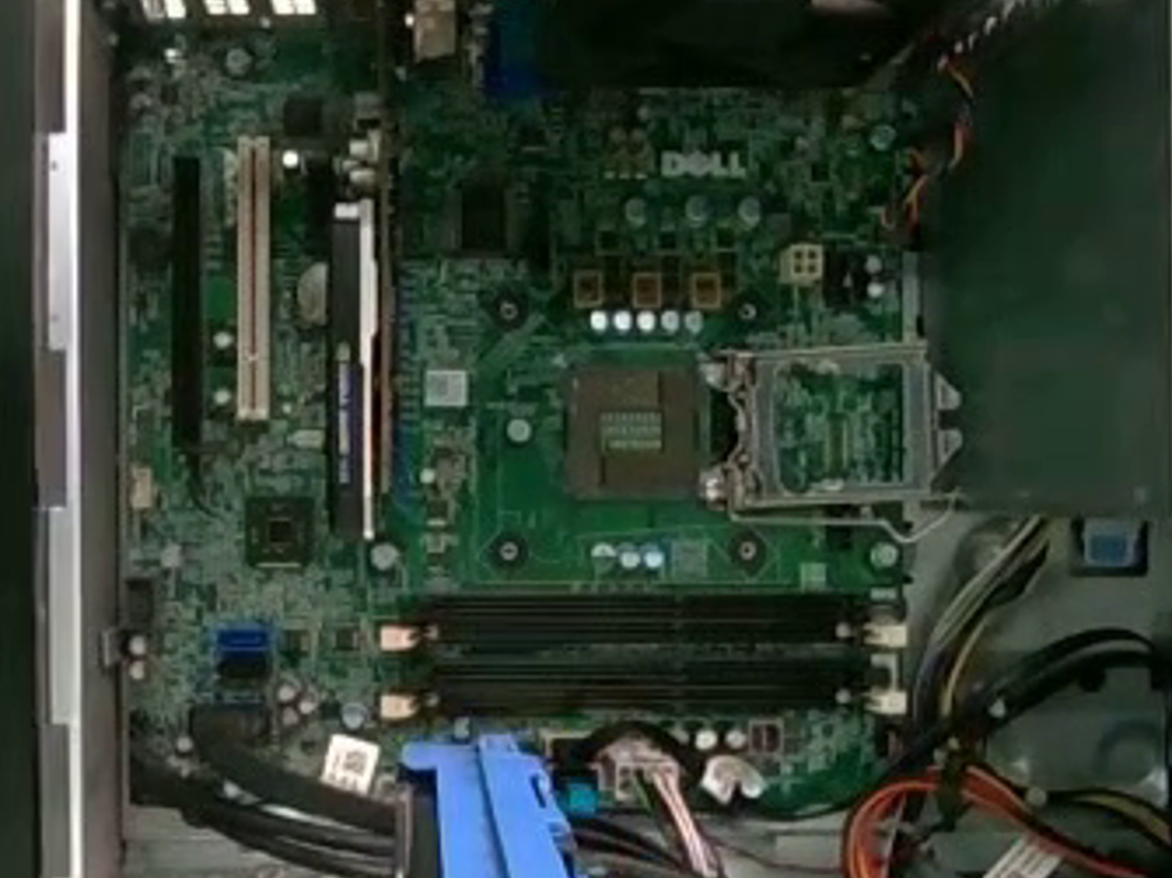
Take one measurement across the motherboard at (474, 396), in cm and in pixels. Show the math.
Physical span ≈ 24.6 cm
Opposite edges: (129, 383), (936, 415)
Span in pixels = √((936 − 129)² + (415 − 383)²) = 808 px
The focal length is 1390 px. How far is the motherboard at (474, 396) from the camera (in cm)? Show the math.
Depth = focal length × physical span / span in pixels = 1390 × 24.6 / 808 = 42.3 cm
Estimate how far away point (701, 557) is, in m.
0.434
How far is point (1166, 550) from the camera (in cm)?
44.4
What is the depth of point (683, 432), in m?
0.432
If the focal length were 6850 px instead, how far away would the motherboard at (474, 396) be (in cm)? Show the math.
Depth = focal length × physical span / span in pixels = 6850 × 24.6 / 808 = 208.6 cm
